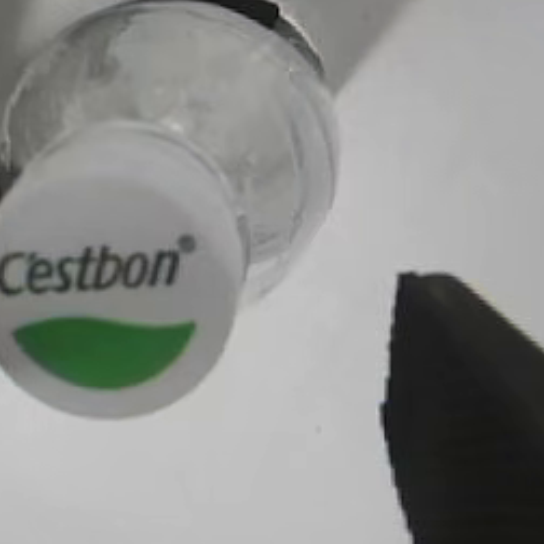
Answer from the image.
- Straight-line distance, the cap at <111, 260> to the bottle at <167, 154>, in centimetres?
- Looks like 1.6 centimetres.
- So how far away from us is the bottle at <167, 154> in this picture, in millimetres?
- It's about 129 millimetres away.
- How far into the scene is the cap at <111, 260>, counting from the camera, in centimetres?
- Its depth is about 12.2 centimetres.
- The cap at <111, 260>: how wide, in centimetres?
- 3.0 centimetres, roughly.
